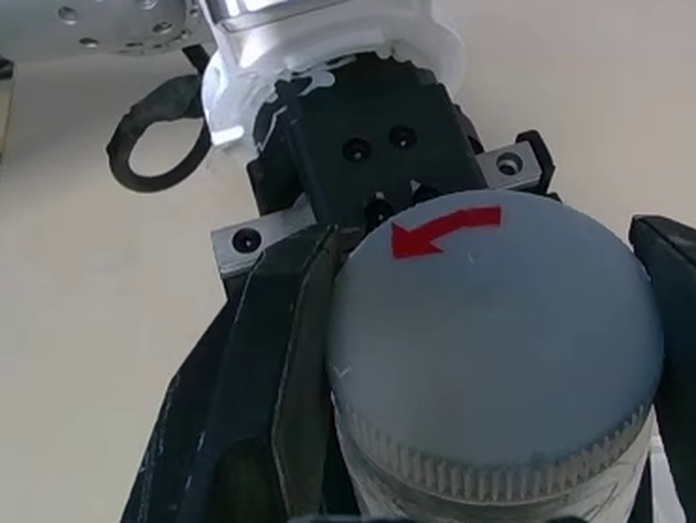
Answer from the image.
**Question:** Between the spot at pixel x=582, y=347 and the ridged grey cap at x=495, y=345, how far is it? (in centimetres) Answer in JSON.
**Answer:** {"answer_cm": 1.2}

**Question:** I need to know which is nearer the camera, the spot at pixel x=448, y=117 or the ridged grey cap at x=495, y=345. Answer in JSON.
**Answer:** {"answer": "ridged grey cap at x=495, y=345"}

**Question:** How far off is the spot at pixel x=681, y=463 from the spot at pixel x=448, y=117? (in centimetres) Answer in JSON.
**Answer:** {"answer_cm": 9.2}

**Question:** Give me the depth of the spot at pixel x=303, y=444. (in centimetres) Answer in JSON.
**Answer:** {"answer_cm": 9.1}

**Question:** how far away is the spot at pixel x=469, y=365 from the camera in this shot
(in centimetres) Answer in JSON.
**Answer:** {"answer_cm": 9.8}

**Question:** In this picture, how far from the camera is the spot at pixel x=160, y=480? (in centimetres) Answer in JSON.
**Answer:** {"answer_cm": 7.7}

**Question:** What's the depth of the spot at pixel x=582, y=347 in this frame? (in centimetres) Answer in JSON.
**Answer:** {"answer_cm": 9.8}

**Question:** What's the z-distance of the spot at pixel x=681, y=463 from the camera? (in centimetres) Answer in JSON.
**Answer:** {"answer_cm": 9.5}

